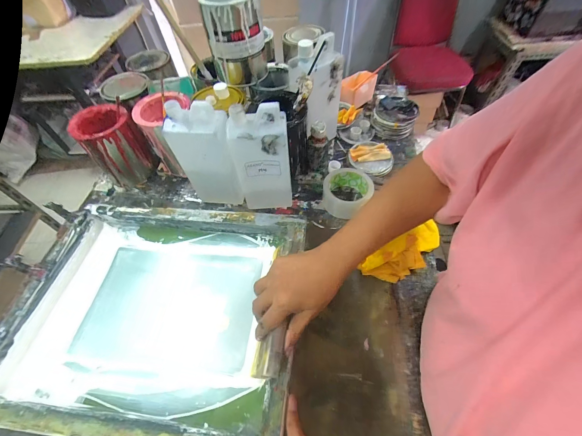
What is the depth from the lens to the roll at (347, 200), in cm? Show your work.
Opposite edges: (322, 191), (374, 191)
Actual size across the view ≈ 10.6 cm
Size in the image = 374 − 322 = 52 px
Focal length ≈ 260 px
Distance = focal length × actual size / size in the image = 260 × 10.6 / 52 = 53.0 cm
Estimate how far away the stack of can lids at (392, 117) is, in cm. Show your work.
Opposite edges: (371, 114), (419, 114)
Actual size across the view ≈ 12.2 cm
Size in the image = 419 − 371 = 48 px
Distance = focal length × actual size / size in the image = 260 × 12.2 / 48 = 66.1 cm
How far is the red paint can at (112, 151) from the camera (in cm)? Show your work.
Opposite edges: (80, 110), (146, 181)
Actual size across the view ≈ 21.3 cm
Size in the image = √((146 − 80)² + (181 − 110)²) = 97 px
Distance = focal length × actual size / size in the image = 260 × 21.3 / 97 = 57.1 cm
